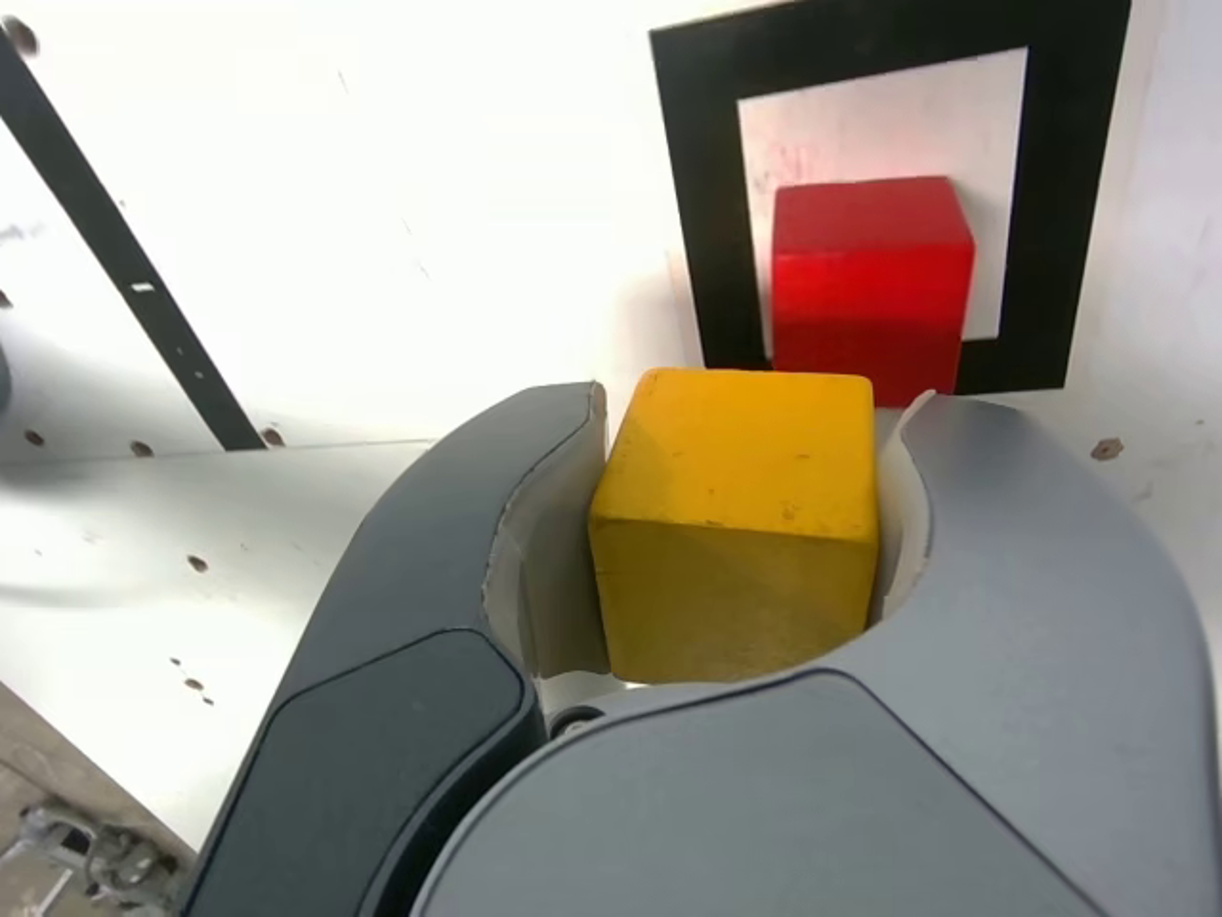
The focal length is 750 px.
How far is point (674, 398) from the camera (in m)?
0.120
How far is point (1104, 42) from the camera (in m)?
0.154
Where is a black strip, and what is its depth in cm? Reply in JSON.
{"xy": [222, 421], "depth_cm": 27.7}
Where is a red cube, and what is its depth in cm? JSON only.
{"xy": [871, 256], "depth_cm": 15.0}
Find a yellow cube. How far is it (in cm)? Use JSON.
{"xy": [736, 501], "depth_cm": 10.2}
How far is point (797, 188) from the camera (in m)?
0.183
